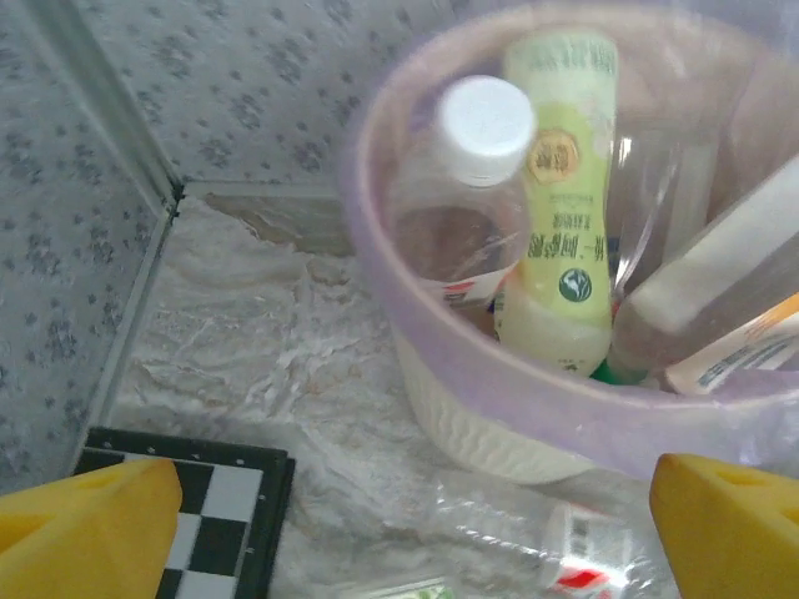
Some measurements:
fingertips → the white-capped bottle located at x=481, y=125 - 10.9 centimetres
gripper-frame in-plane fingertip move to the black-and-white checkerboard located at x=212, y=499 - left by 16.3 centimetres, then down by 25.0 centimetres
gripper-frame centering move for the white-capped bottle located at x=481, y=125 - right by 2.1 centimetres, then up by 5.5 centimetres
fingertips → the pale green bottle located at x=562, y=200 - 19.3 centimetres
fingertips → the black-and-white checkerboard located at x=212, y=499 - 37.2 centimetres
